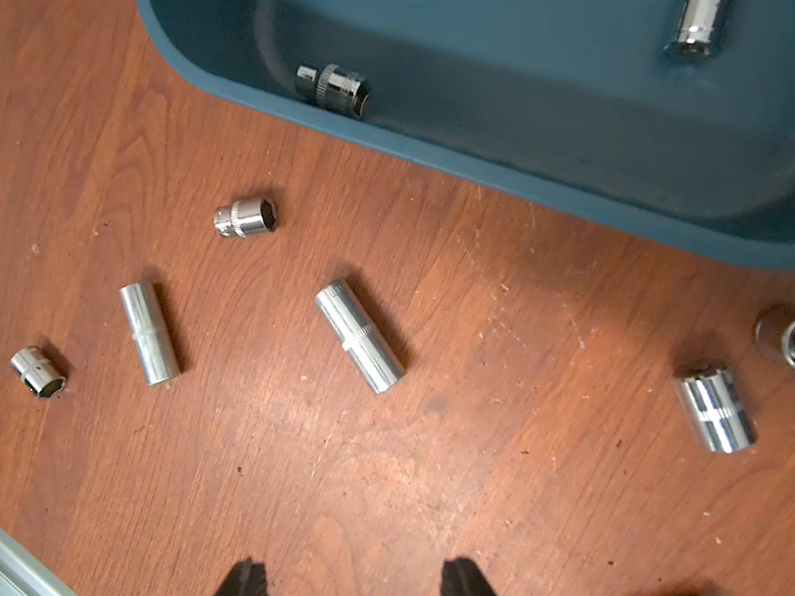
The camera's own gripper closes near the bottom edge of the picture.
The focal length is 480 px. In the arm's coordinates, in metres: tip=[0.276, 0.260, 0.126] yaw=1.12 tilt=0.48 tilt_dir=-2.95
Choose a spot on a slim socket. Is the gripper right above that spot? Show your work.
Slim socket: pixel (138, 298)
Going straight down, the gripper lands at: (446, 424)
Gap right in the picture: about -0.149 m
Gap up in the picture: about 0.047 m
Picture right, in the arm's axes = (cos(yaw), sin(yaw)) = (cos(1.12), sin(1.12)) = (0.436, 0.900)
Picture up, in the arm's axes = (-sin(yaw), cos(yaw)) = (-0.900, 0.436)
Move = gap right * picture right + gap up * picture up = -0.149 * (0.436, 0.900) + 0.047 * (-0.900, 0.436) = (-0.107, -0.114) m
Goal = tip + move = (0.276, 0.260) + (-0.107, -0.114) = (0.169, 0.146) m
Length of the move = sqrt((-0.107)^2 + (-0.114)^2) = 0.156 m
Lined up (within 0.02 m)? 0.156 >= 0.02, so no
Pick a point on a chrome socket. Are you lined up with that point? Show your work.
Chrome socket: pixel (32, 366)
Going straight down, the gripper lands at: (446, 424)
Gap right in the picture: about -0.231 m
Gap up in the picture: about 0.008 m
Picture right, in the arm's axes = (cos(yaw), sin(yaw)) = (cos(1.12), sin(1.12)) = (0.436, 0.900)
Picture up, in the arm's axes = (-sin(yaw), cos(yaw)) = (-0.900, 0.436)
Move = gap right * picture right + gap up * picture up = -0.231 * (0.436, 0.900) + 0.008 * (-0.900, 0.436) = (-0.108, -0.204) m
Goal = tip + move = (0.276, 0.260) + (-0.108, -0.204) = (0.168, 0.056) m
Length of the move = sqrt((-0.108)^2 + (-0.204)^2) = 0.231 m
Lined up (within 0.02 m)? 0.231 >= 0.02, so no
